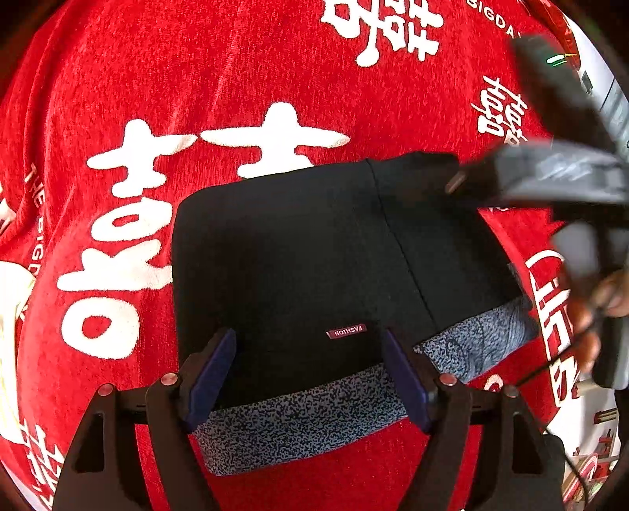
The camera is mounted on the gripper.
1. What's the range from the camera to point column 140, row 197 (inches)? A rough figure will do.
9
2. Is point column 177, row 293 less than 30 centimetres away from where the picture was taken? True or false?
true
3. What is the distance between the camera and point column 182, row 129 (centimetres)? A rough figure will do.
22
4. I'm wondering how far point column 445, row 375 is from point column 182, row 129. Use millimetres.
317
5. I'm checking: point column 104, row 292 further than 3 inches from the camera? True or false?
true
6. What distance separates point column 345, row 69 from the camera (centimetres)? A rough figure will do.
22
